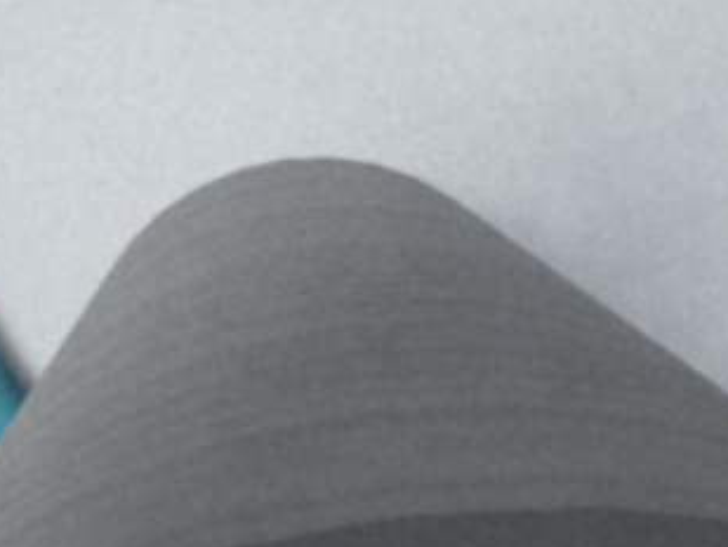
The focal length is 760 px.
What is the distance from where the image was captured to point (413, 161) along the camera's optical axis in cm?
14.1

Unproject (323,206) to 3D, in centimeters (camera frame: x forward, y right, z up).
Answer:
(9.3, -0.5, 0.8)

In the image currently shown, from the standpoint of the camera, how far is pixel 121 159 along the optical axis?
0.437 ft

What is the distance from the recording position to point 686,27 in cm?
14.2

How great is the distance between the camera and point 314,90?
13.5 centimetres

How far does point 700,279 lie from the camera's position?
155mm

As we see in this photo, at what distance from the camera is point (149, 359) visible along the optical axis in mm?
55

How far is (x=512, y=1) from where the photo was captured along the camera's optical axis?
0.448ft

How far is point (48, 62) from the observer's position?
0.13 meters

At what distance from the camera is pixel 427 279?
6.3 cm
